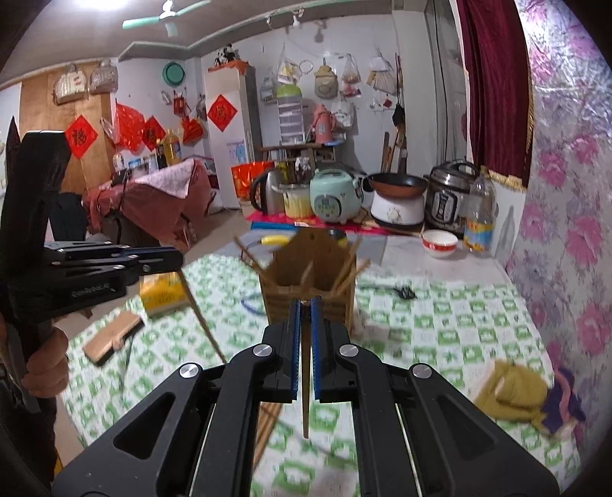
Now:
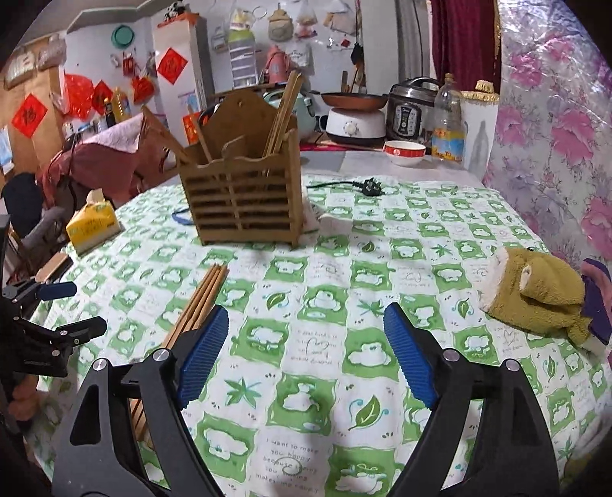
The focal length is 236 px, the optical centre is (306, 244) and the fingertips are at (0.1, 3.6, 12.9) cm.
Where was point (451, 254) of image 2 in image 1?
[457, 360]
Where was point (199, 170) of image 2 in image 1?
[280, 293]
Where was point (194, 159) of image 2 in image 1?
[274, 280]
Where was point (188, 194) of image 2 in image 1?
[266, 303]
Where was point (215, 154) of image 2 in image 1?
[291, 277]
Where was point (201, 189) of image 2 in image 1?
[279, 303]
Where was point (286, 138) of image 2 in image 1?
[350, 281]
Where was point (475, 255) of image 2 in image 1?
[475, 359]
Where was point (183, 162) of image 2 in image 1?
[265, 283]
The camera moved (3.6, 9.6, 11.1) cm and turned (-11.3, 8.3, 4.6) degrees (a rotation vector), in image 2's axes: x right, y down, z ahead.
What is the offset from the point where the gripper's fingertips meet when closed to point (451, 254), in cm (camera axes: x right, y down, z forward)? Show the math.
Match in image 1: (457, 360)
Lens distortion: too large to triangulate
Depth ≈ 25.3 cm
Right of the camera ≈ 18.1 cm
Down from the camera ≈ 1.2 cm
Offset = (right, down, depth) - fingertips = (18.1, 1.2, 25.3) - (0.1, 3.6, 12.9) = (18.0, -2.4, 12.4) cm
Would the fingertips close on that exact spot? no
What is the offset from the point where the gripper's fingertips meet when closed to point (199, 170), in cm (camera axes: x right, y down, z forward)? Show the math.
Match in image 1: (280, 293)
Lens distortion: too large to triangulate
Depth ≈ 25.0 cm
Right of the camera ≈ -12.7 cm
Down from the camera ≈ -8.8 cm
Offset = (right, down, depth) - fingertips = (-12.7, -8.8, 25.0) - (0.1, 3.6, 12.9) = (-12.8, -12.4, 12.1) cm
Would the fingertips close on that exact spot? no
